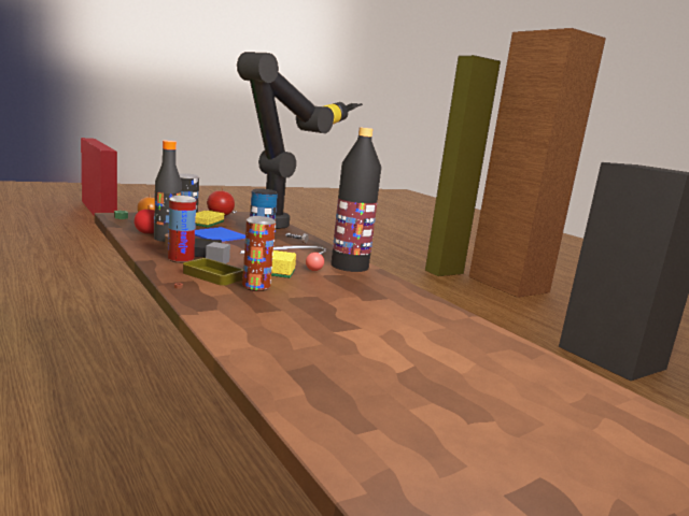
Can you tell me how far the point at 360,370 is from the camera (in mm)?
749

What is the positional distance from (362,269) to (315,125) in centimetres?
48.8

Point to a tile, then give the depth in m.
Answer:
(219, 234), 1.380 m

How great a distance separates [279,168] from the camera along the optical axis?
148.5 centimetres

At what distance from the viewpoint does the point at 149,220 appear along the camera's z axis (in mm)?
1298

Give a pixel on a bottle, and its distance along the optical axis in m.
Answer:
[356,205], 1.168 m

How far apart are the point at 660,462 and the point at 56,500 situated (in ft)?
4.175

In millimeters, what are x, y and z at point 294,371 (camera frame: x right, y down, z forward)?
(-67, 152, 725)

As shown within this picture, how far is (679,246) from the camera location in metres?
2.161

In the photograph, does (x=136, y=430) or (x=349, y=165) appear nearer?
(x=349, y=165)

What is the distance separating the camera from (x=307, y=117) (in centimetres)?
148.7

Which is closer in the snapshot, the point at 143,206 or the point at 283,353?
the point at 283,353

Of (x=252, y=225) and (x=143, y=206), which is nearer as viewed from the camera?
(x=252, y=225)

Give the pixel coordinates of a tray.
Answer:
(215, 268)

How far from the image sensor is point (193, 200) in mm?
1111

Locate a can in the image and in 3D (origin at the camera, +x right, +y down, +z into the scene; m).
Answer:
(258, 253), at (-0.156, -0.009, 0.990)

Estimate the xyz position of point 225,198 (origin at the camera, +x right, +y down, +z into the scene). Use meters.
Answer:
(-0.346, -0.174, 1.581)

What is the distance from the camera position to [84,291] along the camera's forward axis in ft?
8.401

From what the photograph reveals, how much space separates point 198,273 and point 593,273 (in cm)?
190.7

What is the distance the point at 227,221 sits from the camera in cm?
155.5

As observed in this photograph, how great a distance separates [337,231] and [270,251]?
0.239 m
